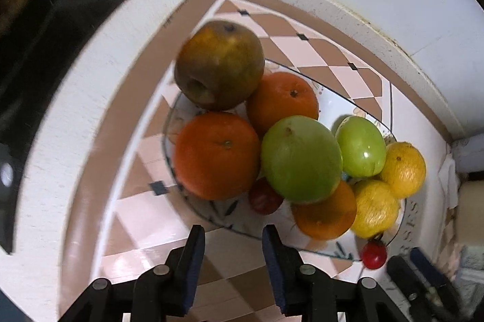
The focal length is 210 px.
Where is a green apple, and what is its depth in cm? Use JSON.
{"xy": [302, 159], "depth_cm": 11.0}
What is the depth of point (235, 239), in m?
0.182
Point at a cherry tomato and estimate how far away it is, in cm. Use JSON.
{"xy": [264, 198], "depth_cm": 15.6}
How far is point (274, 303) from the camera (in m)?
0.182
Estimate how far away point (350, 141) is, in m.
0.161
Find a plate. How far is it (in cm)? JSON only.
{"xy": [346, 244], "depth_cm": 18.1}
